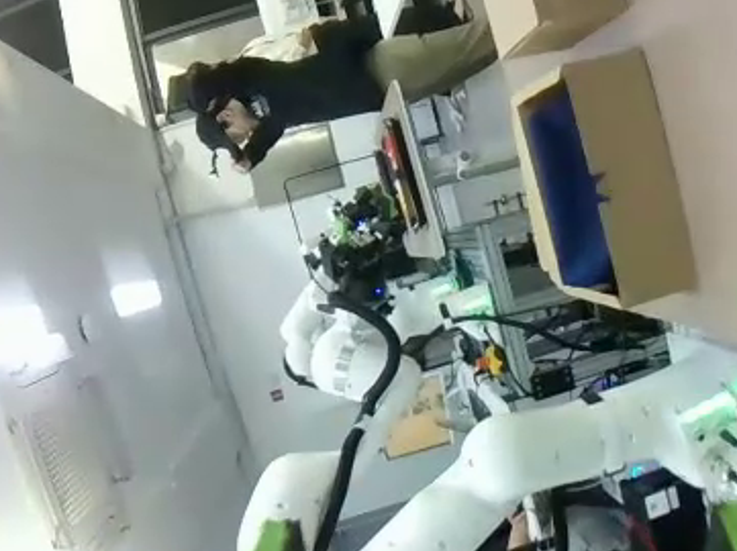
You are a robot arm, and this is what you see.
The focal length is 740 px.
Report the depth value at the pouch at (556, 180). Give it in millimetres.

About 779 mm from the camera.

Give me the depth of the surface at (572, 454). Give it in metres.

Somewhere near 0.908 m.

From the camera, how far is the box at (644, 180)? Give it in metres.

Around 0.658 m.

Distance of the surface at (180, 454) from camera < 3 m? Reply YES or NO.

NO

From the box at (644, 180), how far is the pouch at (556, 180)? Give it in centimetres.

Close to 13.4 cm.

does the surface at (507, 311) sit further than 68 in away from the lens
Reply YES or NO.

YES

